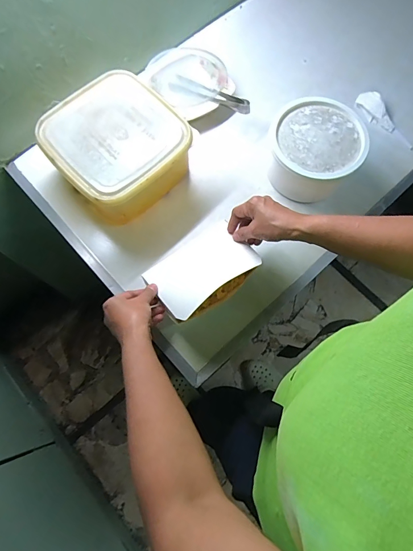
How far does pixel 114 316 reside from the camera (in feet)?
1.539

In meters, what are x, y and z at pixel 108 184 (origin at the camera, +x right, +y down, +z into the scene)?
(-0.156, -0.145, 0.548)

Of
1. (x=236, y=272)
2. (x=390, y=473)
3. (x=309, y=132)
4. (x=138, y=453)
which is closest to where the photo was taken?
(x=390, y=473)

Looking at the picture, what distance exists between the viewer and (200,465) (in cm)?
31.6

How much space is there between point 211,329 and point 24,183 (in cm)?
45.6

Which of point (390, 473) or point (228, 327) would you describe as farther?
point (228, 327)

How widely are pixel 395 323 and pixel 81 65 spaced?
712mm

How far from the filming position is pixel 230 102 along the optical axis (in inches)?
26.30

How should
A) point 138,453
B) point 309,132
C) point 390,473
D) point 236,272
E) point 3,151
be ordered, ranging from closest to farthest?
1. point 390,473
2. point 138,453
3. point 236,272
4. point 309,132
5. point 3,151

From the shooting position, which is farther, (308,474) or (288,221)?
(288,221)

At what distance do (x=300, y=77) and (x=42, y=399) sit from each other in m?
1.262

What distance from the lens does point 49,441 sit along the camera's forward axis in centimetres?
105.6

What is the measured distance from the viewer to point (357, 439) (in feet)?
0.631

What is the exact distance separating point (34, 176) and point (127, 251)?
0.787 feet

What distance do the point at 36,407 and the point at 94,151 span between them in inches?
37.86

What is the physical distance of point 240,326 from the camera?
22.91 inches

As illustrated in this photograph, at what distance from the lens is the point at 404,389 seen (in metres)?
0.207

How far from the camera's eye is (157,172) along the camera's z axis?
556 millimetres

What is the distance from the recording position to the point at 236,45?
2.646 feet

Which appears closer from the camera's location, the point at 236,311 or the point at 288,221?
the point at 288,221

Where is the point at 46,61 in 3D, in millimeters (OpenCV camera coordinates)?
(-277, -370, 595)

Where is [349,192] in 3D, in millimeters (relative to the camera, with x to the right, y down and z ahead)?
(267, -156, 643)

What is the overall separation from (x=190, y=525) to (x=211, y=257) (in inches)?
15.43
